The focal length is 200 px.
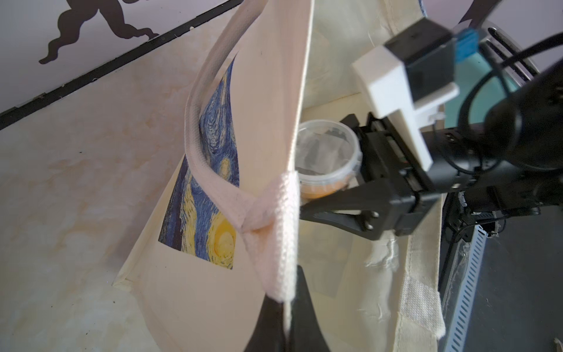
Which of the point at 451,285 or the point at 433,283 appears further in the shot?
the point at 451,285

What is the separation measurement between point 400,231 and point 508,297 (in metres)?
0.544

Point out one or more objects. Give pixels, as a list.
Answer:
- handle (210, 170)
- orange jar (327, 145)

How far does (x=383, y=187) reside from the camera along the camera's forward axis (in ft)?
0.477

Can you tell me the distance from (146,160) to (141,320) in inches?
8.77

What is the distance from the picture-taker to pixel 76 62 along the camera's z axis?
0.349 m

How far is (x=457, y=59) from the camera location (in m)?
0.109

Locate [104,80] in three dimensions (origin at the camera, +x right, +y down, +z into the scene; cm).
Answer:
(-32.4, -15.0, 35.6)

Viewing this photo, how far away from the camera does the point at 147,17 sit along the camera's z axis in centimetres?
40.0

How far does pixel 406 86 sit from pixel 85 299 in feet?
1.383

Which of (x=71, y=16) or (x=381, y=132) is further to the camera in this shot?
(x=71, y=16)

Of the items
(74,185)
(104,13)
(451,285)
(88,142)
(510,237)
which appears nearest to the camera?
(74,185)

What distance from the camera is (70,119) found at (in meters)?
0.322

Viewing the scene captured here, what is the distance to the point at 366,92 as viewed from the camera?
0.385 feet

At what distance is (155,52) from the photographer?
401 mm

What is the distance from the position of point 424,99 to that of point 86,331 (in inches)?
17.14

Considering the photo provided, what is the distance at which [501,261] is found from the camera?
0.478 m

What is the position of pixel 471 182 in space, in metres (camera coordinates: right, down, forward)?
(0.162, 0.011, 0.169)
